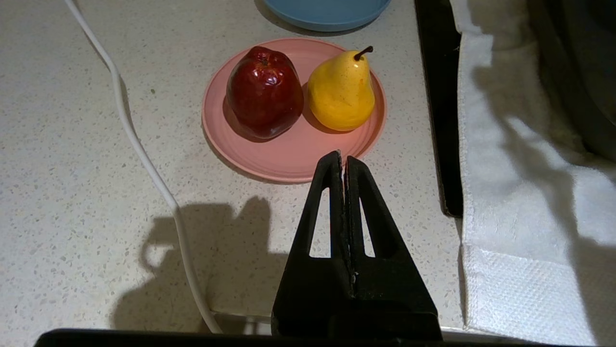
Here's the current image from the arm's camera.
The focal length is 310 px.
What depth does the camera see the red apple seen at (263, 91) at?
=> 274 mm
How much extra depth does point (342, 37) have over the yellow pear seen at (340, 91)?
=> 134 mm
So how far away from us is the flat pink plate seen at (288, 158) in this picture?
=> 326 mm
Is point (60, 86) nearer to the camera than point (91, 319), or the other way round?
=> point (91, 319)
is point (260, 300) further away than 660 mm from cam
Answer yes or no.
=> no
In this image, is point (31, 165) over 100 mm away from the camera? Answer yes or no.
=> yes
